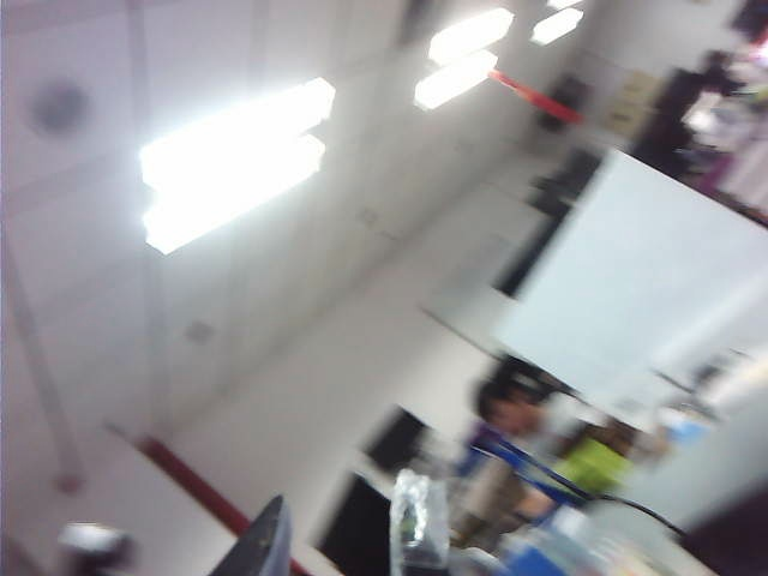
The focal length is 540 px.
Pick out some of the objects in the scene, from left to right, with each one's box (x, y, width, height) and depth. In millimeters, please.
1. fluorescent ceiling light: [139, 78, 196, 175], 2509 mm
2. black monitor: [318, 475, 72, 101], 1720 mm
3. black monitor: [362, 407, 64, 66], 3945 mm
4. fluorescent ceiling light: [414, 50, 84, 59], 3960 mm
5. fluorescent ceiling light: [428, 8, 86, 57], 3638 mm
6. white board: [497, 151, 271, 257], 774 mm
7. yellow-green object: [554, 438, 77, 55], 1099 mm
8. cardboard box: [604, 100, 49, 38], 4953 mm
9. cardboard box: [614, 71, 46, 33], 4768 mm
10. black monitor: [679, 482, 89, 94], 703 mm

